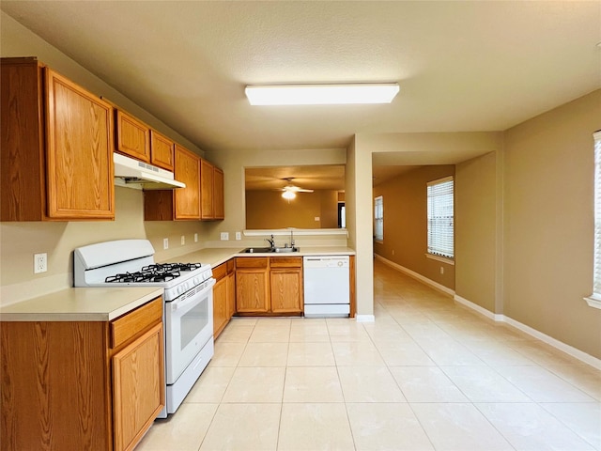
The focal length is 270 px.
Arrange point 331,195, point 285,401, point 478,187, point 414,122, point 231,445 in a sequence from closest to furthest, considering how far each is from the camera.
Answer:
1. point 231,445
2. point 285,401
3. point 414,122
4. point 478,187
5. point 331,195

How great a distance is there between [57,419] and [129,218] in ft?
5.10

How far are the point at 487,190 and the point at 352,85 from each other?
254cm

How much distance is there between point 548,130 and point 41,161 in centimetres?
411

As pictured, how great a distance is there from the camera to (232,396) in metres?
2.02

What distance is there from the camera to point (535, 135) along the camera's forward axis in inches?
115

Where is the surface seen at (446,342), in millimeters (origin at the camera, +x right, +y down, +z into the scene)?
(1534, 1228, 2867)

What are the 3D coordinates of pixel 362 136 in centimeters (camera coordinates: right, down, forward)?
(78, -112, 346)

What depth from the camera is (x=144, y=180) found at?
2266mm

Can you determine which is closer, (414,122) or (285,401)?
(285,401)

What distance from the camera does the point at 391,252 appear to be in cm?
761

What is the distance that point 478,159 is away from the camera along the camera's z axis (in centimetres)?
373

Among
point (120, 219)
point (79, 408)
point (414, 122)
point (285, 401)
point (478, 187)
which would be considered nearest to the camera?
point (79, 408)

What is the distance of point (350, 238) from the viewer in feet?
12.9

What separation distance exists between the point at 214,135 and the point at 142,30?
192cm

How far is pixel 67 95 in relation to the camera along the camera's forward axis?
4.82ft

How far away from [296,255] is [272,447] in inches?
87.2

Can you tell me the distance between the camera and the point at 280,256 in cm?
361

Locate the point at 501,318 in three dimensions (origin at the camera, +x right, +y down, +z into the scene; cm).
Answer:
(252, 117, 342)

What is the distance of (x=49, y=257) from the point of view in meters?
1.67

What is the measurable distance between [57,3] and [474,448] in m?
3.26

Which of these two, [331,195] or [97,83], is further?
[331,195]

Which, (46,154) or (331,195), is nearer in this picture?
(46,154)
